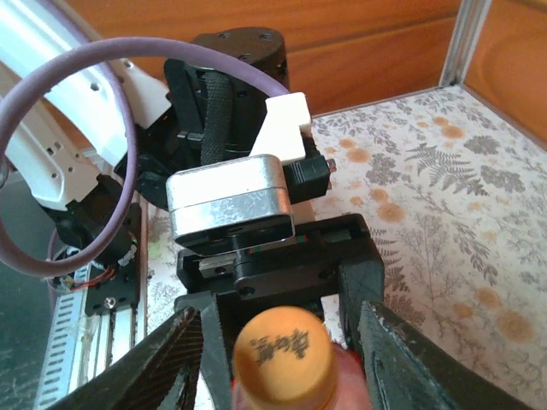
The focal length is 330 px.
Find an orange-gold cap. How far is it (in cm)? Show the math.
Pixel: (284, 352)
Endpoints: (233, 358), (334, 358)
Apparent span = 334 - 233 = 101 px
True span ≈ 2.8 cm
Distance = focal length × true span / apparent span = 330 × 2.8 / 101 = 9.1 cm
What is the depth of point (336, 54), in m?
0.701
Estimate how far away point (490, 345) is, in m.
0.379
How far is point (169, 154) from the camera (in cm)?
24.4
